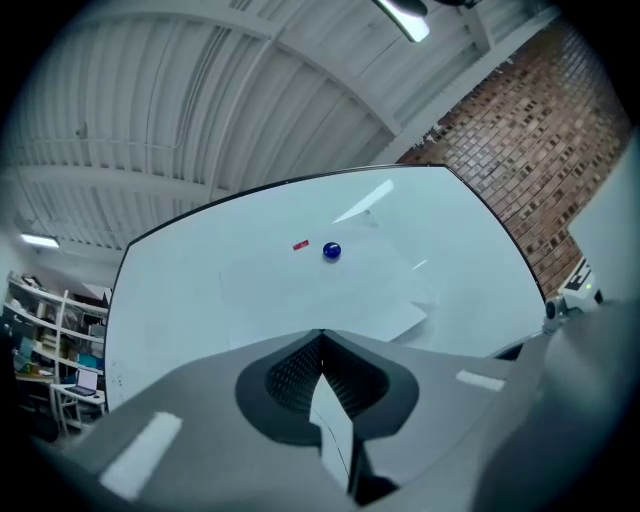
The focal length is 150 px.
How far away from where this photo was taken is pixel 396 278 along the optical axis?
0.741ft

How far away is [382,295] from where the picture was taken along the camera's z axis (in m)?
0.213

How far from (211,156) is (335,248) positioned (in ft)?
5.360

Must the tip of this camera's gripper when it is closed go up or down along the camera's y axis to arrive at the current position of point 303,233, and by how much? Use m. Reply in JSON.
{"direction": "up", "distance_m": 0.095}

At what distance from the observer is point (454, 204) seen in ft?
1.022

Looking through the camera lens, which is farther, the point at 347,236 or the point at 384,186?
the point at 384,186

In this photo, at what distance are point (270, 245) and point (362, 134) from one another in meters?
1.685

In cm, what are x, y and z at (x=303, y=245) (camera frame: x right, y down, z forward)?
(-2.9, -1.8, 26.6)

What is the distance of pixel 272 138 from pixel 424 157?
1.330 metres

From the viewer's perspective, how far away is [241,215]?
318 millimetres

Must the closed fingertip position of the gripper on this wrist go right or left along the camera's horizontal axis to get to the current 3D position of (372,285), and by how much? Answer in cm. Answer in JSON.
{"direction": "right", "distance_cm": 7.3}

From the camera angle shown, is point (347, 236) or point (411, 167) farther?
point (411, 167)

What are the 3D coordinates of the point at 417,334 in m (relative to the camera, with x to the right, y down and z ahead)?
(0.142, 0.115, 0.182)

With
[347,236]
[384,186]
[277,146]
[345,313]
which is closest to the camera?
[345,313]

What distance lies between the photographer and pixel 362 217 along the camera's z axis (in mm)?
293

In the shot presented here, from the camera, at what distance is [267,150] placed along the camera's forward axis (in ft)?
4.071

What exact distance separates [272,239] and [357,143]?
5.476 ft

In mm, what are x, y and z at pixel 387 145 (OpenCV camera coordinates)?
(752, -1225, 1373)

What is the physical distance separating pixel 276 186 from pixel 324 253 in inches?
9.41

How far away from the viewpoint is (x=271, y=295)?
0.223m

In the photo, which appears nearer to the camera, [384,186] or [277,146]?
[384,186]

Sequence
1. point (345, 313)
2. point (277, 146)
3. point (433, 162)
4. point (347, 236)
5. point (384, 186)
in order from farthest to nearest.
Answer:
point (277, 146)
point (433, 162)
point (384, 186)
point (347, 236)
point (345, 313)

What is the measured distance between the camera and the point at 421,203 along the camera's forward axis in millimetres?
312

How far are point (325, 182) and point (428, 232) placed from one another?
0.868 ft

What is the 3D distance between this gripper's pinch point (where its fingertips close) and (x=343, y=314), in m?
0.102

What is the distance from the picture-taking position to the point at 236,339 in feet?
0.623

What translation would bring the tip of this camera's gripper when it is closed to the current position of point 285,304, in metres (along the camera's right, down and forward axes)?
(-0.059, 0.020, 0.106)
